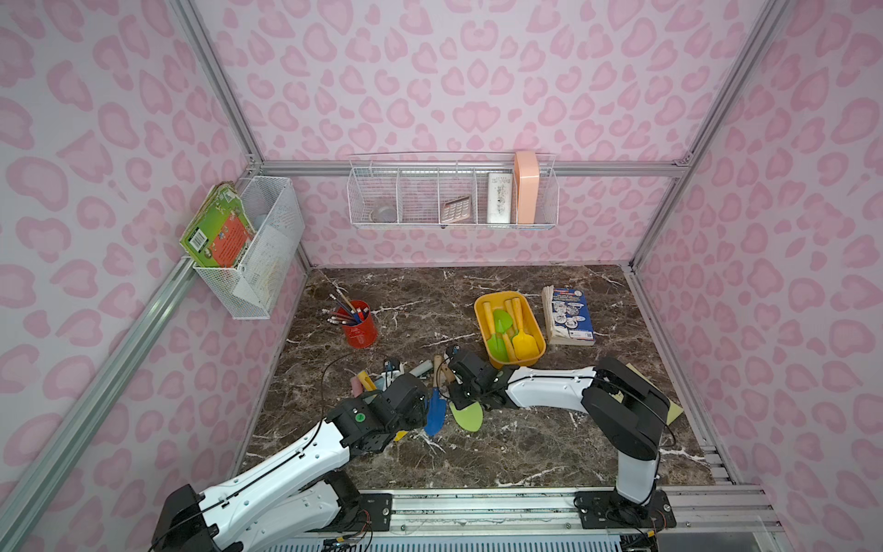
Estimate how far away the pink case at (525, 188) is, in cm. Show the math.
Endpoints: (525, 151), (525, 224)
Physical span ≈ 18.2 cm
Span in pixels = 224 - 151 = 73 px
Focal length ≈ 340 px
Depth = focal length × physical span / span in pixels = 340 × 18.2 / 73 = 84.8 cm
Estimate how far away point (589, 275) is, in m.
1.206
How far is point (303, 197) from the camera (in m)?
1.066
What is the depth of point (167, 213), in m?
0.679
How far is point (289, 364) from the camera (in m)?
0.994
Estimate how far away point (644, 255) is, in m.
1.224
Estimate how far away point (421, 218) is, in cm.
113.0
